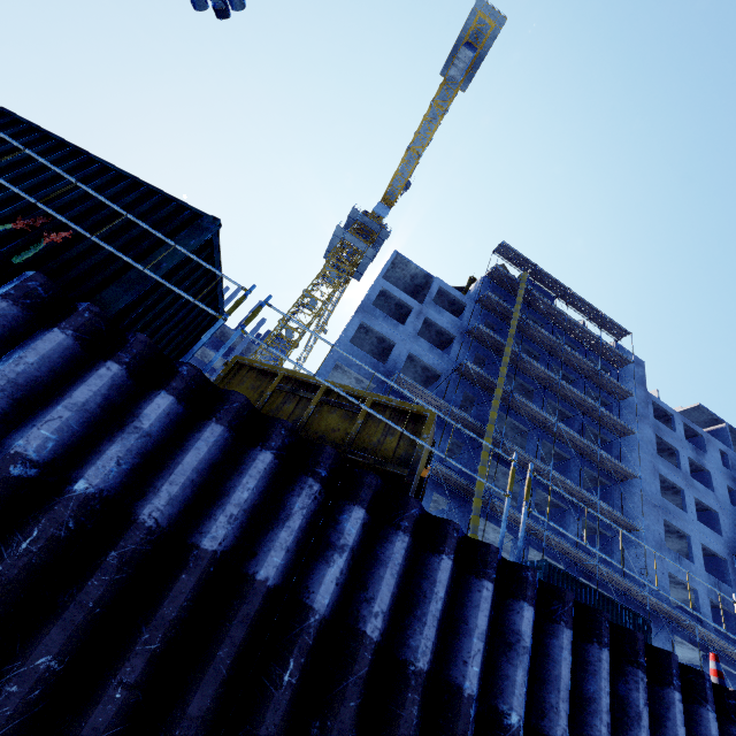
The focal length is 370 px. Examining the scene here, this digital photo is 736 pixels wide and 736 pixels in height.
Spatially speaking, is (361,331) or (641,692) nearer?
(641,692)

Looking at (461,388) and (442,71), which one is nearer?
(461,388)

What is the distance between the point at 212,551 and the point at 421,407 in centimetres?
339

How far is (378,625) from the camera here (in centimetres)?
305

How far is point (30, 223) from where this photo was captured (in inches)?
168

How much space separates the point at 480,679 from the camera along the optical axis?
128 inches

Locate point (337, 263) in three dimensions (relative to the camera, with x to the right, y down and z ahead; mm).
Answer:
(-3646, -12453, 44031)

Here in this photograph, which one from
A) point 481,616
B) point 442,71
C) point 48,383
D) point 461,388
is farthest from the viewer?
point 442,71

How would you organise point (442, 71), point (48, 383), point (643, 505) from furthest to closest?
point (442, 71) > point (643, 505) > point (48, 383)

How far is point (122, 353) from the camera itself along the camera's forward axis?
321cm

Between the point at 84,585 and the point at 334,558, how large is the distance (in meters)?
1.76

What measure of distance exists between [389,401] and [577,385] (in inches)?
1260

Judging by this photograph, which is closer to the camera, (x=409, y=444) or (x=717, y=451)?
(x=409, y=444)

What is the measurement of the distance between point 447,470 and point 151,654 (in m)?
19.6

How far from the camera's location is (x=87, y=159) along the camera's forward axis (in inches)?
216

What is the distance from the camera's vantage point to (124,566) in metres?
2.60

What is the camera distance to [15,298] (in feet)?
10.1

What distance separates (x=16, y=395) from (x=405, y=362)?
83.9 feet

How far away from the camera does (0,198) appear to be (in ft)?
15.5

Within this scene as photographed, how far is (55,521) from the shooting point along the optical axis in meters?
2.54

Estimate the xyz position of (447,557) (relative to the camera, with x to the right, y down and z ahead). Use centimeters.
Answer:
(77, 183, 356)

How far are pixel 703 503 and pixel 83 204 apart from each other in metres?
44.6

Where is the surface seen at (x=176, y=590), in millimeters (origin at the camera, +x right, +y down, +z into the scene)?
(-1371, 1593, 2635)
